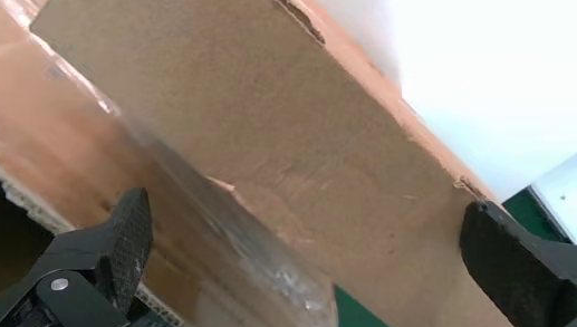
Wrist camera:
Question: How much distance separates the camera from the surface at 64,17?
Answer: ~13.0 centimetres

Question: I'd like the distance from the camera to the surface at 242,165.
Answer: ~15.0 centimetres

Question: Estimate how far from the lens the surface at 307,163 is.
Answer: ~15.0 centimetres

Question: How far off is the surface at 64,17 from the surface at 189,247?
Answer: ~13.6 centimetres

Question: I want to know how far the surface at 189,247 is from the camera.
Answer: ~23.8 centimetres

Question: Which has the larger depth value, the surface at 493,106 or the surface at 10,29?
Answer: the surface at 493,106

